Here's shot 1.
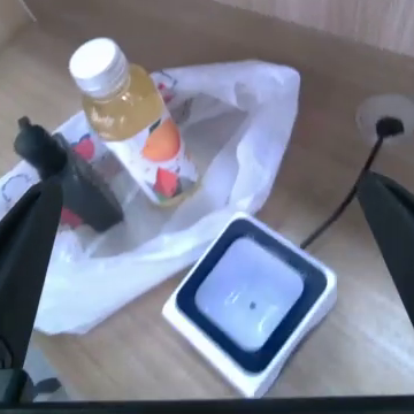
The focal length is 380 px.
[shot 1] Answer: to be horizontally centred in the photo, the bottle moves right.
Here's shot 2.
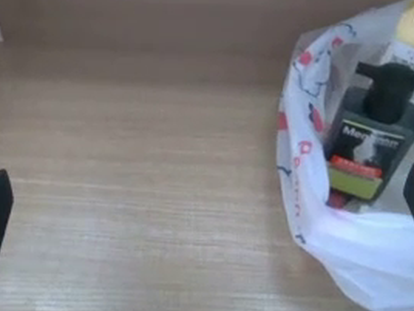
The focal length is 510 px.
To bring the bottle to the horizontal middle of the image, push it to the left.
